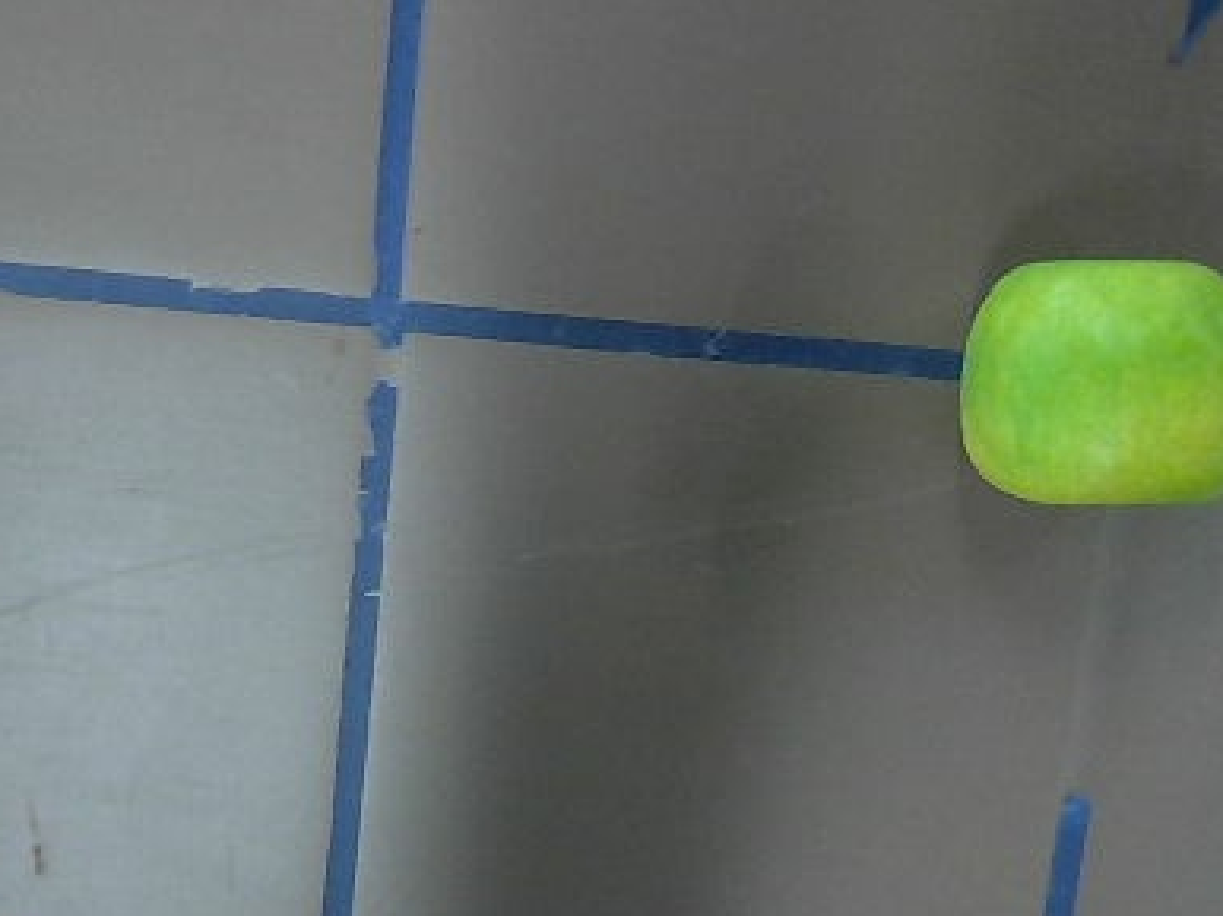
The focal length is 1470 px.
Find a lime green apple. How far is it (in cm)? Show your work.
Pixel: (1116, 375)
Edge pixels: (1115, 261), (1115, 502)
Apparent span = 502 - 261 = 241 px
Actual span: about 6.8 cm
Distance = focal length * actual span / apparent span = 1470 * 6.8 / 241 = 41.5 cm
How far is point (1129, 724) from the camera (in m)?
0.481
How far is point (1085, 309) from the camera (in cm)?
40.6
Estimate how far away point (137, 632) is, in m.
0.486
